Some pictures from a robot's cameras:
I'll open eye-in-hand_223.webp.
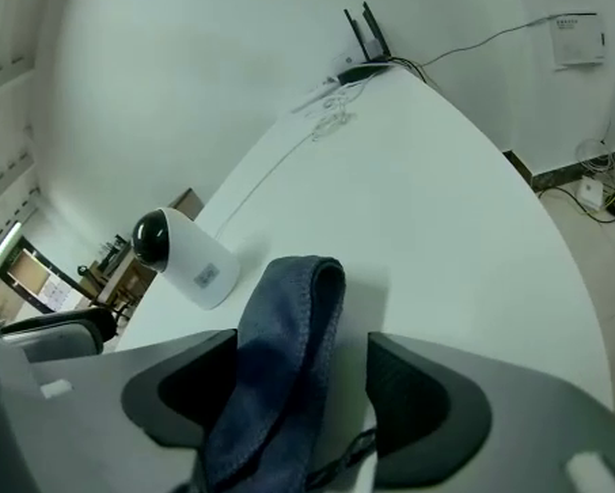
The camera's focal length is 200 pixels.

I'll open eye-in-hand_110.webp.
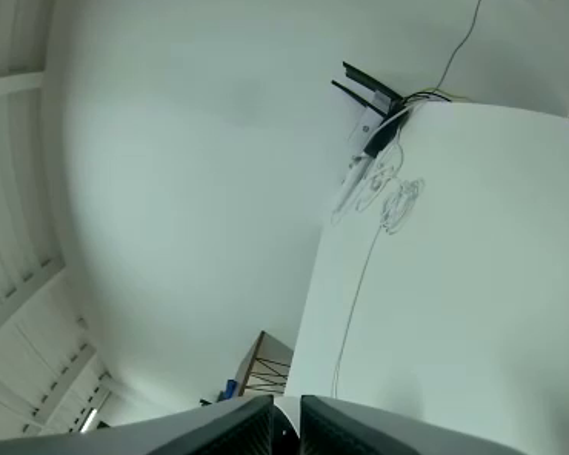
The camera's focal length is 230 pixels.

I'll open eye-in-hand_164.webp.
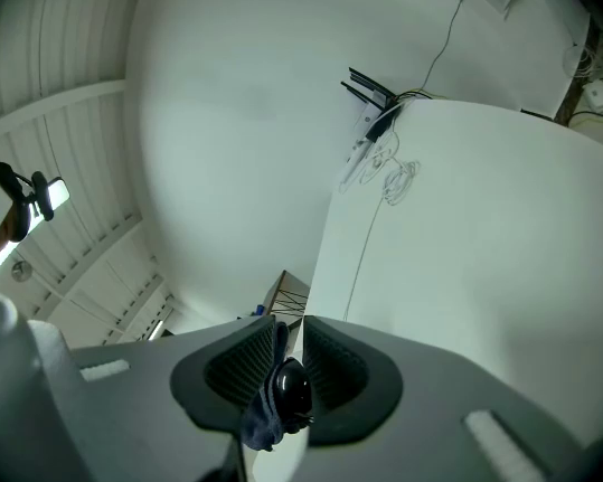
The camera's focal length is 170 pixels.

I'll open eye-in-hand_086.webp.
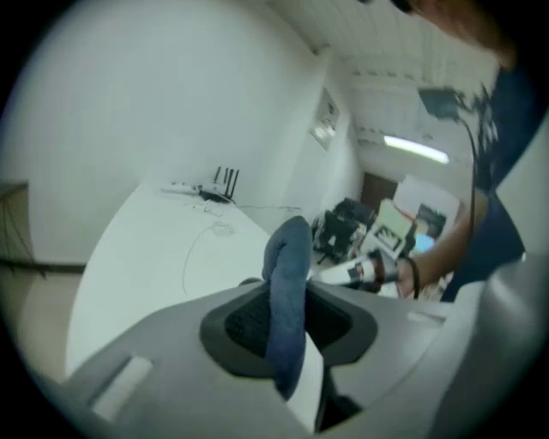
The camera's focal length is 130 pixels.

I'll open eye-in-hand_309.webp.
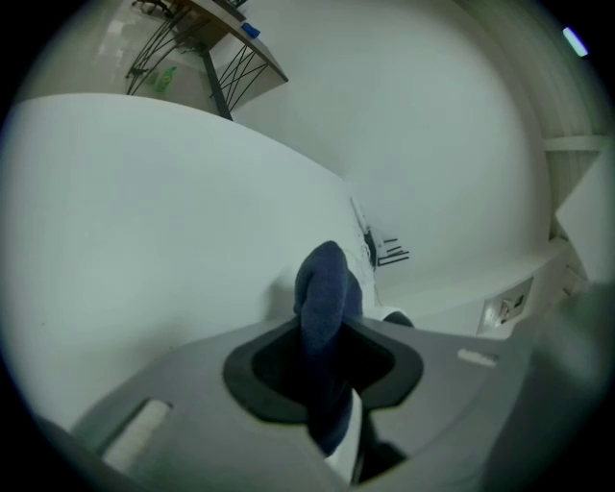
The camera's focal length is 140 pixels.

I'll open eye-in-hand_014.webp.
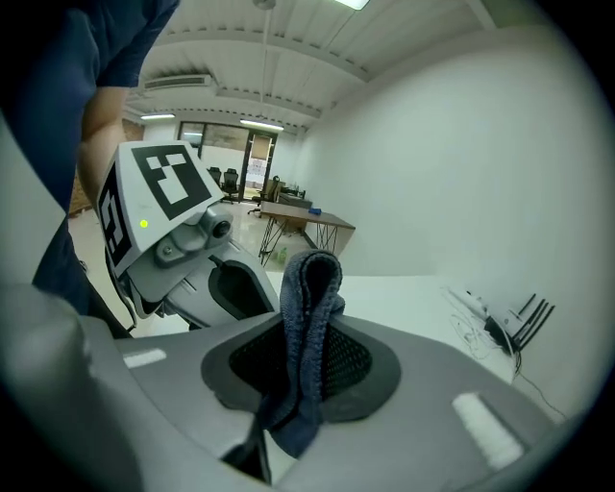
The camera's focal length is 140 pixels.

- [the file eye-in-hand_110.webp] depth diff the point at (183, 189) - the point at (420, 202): 85.8 cm
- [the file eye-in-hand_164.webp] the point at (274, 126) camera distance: 82.3 cm
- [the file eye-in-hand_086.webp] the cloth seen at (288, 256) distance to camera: 9.0 cm
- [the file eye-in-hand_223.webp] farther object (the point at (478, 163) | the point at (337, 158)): the point at (337, 158)
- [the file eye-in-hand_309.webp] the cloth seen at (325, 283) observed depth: 8.7 cm
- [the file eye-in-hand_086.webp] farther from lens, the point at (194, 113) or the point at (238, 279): the point at (194, 113)
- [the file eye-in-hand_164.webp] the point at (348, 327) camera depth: 8.6 cm
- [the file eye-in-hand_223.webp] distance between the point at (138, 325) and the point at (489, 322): 45.9 cm
